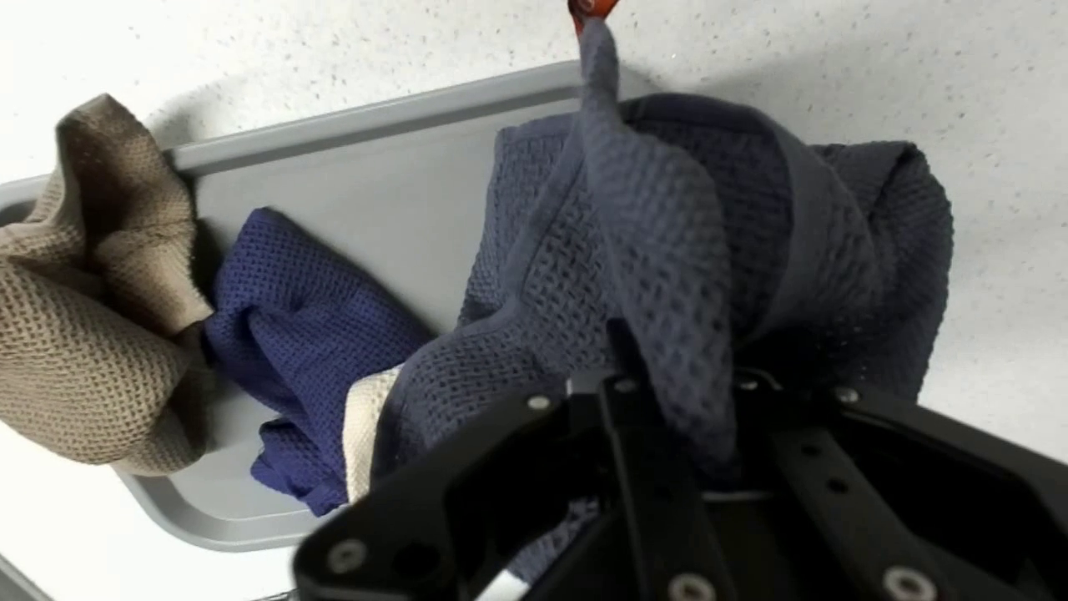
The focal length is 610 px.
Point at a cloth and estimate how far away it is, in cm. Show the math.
Pixel: (105, 378)
Edges: (105, 96), (105, 463)
Apparent span = 463 - 96 = 367 px
True span: about 18.9 cm
Depth = focal length * true span / apparent span = 610 * 18.9 / 367 = 31.4 cm
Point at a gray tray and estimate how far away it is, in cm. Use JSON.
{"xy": [372, 172], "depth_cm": 33.9}
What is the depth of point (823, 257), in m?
0.143
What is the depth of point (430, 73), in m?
0.316
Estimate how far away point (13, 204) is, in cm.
33.5
